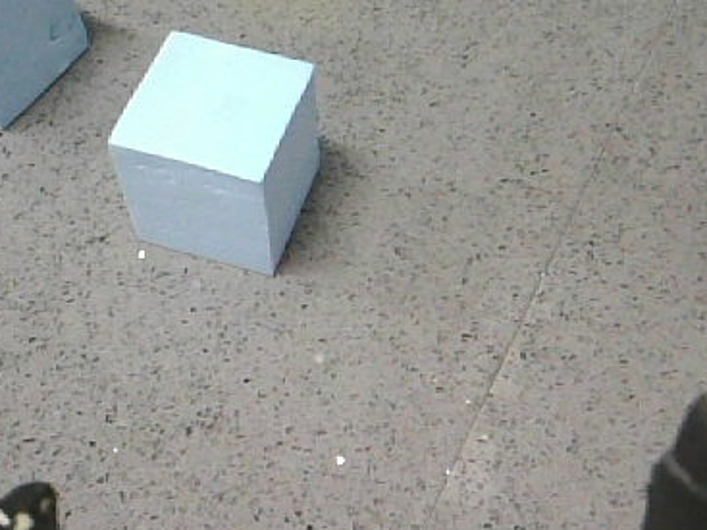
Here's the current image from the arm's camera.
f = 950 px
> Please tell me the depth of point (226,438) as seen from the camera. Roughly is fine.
13 inches
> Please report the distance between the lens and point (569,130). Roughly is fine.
16 inches
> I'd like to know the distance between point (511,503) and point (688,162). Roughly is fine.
7 inches
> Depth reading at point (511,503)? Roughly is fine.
13 inches
